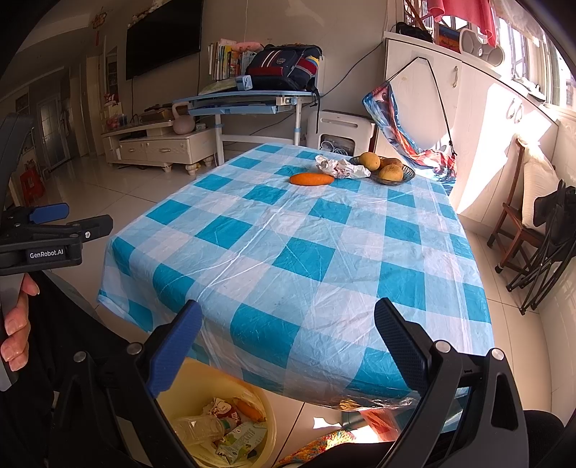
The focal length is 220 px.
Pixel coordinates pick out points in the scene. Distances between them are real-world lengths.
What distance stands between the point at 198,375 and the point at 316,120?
3.927 ft

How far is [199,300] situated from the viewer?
0.186m

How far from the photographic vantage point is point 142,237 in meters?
0.247

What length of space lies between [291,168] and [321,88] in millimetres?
1056

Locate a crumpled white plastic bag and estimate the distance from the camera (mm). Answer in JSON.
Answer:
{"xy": [340, 167], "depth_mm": 376}

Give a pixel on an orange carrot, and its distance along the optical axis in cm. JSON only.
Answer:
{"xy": [311, 178], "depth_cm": 37.7}

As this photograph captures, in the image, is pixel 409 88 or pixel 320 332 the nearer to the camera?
pixel 320 332

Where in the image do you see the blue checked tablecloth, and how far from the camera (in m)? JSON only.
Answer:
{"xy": [306, 245], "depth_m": 0.254}

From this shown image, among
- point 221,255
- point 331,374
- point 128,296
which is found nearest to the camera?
point 331,374

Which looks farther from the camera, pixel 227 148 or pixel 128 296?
pixel 227 148

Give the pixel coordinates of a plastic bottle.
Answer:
[196,428]

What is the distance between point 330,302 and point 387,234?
144mm

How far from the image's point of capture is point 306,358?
15.3 cm

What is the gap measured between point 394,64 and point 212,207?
1.107m

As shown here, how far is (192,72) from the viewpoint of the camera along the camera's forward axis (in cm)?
131.0

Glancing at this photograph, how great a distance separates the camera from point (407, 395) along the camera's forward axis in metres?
0.130

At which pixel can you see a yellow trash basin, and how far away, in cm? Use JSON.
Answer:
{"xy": [266, 410], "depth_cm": 24.1}

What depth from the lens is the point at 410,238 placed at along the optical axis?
269 mm

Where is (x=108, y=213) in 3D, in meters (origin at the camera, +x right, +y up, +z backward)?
(-1.191, 0.185, -1.098)

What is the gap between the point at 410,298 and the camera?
7.48 inches

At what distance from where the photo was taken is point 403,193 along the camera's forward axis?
38.1 centimetres

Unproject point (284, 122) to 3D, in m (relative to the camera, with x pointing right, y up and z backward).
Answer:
(-0.025, 0.792, -1.328)
